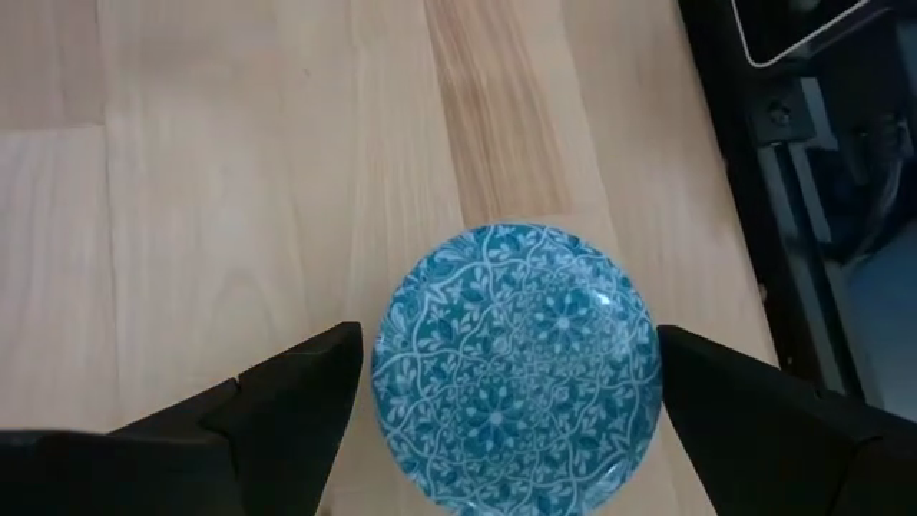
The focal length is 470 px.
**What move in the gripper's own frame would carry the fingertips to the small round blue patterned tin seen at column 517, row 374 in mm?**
right: 2, then down: 0, then back: 13

